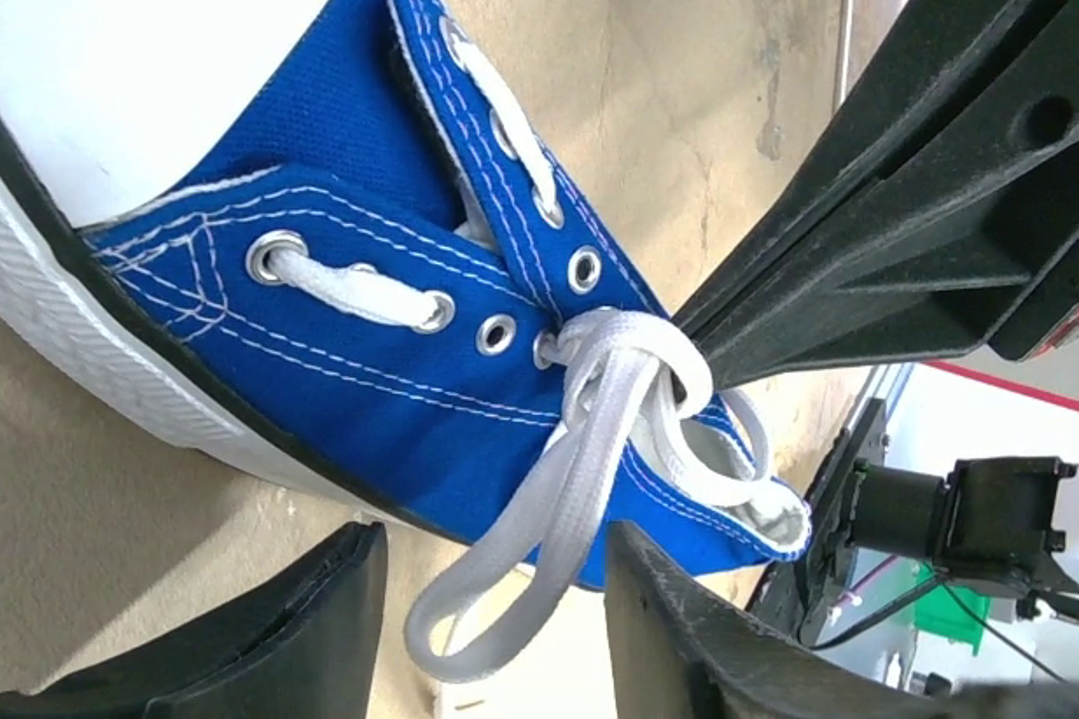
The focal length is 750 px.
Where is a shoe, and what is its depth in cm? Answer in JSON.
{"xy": [229, 177], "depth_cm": 10.4}
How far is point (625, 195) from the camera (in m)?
0.26
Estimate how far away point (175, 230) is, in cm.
10.1
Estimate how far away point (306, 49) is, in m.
0.11
